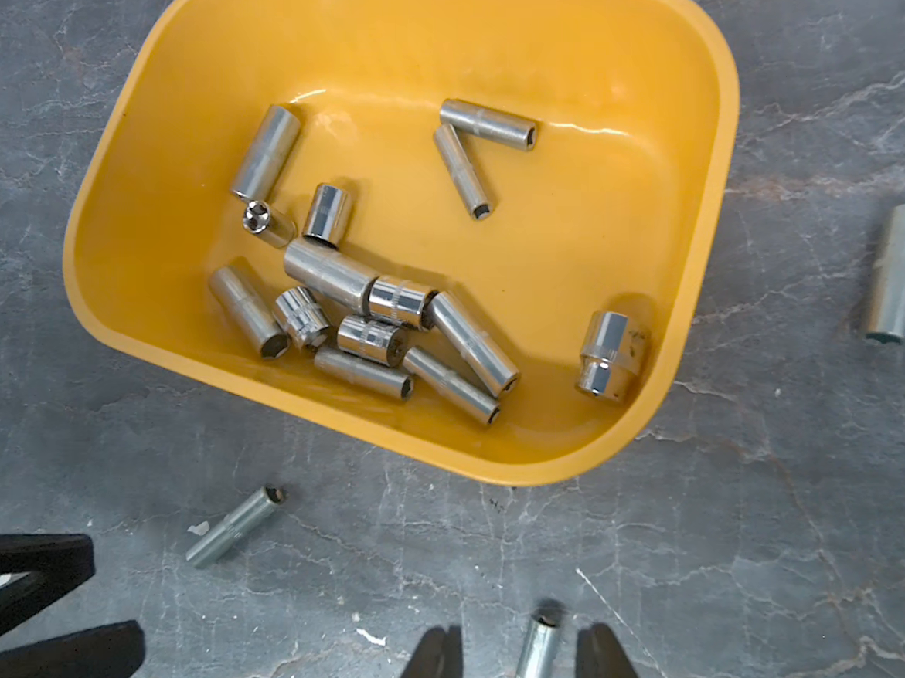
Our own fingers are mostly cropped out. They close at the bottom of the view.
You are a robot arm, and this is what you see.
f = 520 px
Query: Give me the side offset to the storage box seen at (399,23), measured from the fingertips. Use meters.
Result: Left 0.052m
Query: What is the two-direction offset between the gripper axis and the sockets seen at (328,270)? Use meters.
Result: Left 0.086m, up 0.016m
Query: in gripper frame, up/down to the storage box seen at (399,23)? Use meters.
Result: Up 0.108m
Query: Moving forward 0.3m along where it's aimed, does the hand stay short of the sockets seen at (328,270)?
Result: No
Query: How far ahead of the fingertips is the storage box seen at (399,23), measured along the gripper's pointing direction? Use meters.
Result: About 0.196m
